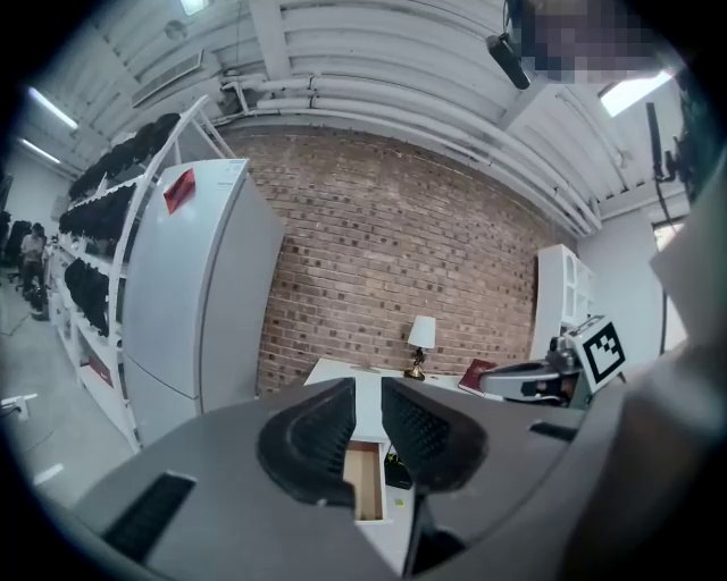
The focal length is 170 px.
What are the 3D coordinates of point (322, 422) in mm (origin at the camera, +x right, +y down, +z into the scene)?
(-22, 68, 73)

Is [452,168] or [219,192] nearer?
[219,192]

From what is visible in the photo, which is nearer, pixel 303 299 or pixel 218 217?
pixel 218 217

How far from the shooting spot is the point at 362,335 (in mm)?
1045

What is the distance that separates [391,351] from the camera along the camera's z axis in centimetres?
105.4

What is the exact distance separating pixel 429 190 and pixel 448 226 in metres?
0.322

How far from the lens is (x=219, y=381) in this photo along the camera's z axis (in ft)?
1.762

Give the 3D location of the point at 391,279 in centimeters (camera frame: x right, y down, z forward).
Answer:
(17.1, -7.0, 108.5)

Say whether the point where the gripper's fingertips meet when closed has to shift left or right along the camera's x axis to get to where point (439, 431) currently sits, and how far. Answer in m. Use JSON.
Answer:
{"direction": "right", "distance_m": 0.022}

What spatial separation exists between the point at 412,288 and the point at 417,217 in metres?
0.517

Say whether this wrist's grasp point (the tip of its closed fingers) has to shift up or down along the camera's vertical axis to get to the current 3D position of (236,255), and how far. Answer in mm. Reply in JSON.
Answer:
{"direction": "up", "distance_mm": 191}

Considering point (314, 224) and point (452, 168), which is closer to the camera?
point (314, 224)

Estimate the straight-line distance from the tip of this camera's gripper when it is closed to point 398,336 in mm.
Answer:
1007

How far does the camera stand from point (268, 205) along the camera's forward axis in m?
0.706

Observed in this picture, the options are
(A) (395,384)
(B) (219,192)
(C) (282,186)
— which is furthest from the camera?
(C) (282,186)

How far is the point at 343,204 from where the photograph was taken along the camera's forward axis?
42.88 inches

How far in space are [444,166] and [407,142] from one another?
386mm

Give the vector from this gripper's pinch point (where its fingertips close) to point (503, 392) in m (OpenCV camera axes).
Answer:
(0.170, 0.077, 0.053)

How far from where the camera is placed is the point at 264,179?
105.1cm

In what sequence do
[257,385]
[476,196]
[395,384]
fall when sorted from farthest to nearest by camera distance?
[476,196], [257,385], [395,384]

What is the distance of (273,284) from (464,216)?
1481 millimetres

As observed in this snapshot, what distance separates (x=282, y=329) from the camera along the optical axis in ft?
3.284

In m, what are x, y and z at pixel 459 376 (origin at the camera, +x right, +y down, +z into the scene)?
(0.679, 0.617, 1.057)

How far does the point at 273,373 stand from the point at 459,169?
217.9cm

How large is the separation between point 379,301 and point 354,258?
0.318 meters

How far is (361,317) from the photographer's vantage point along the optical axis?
1.052m

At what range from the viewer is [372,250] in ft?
3.563
